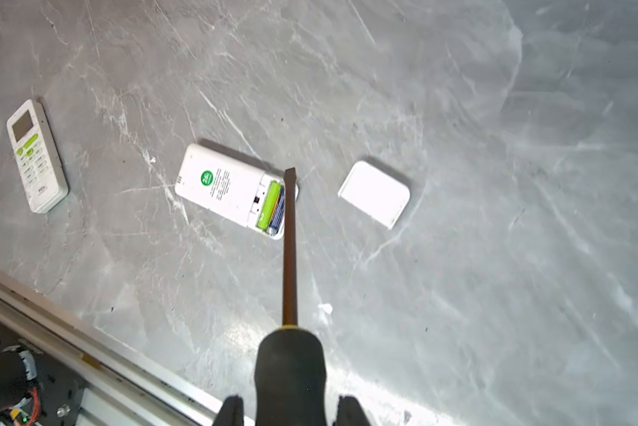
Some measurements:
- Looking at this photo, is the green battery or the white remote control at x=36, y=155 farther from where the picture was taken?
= white remote control
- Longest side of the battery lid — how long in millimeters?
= 56
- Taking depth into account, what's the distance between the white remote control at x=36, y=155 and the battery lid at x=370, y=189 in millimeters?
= 425
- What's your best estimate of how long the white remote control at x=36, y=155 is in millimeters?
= 145
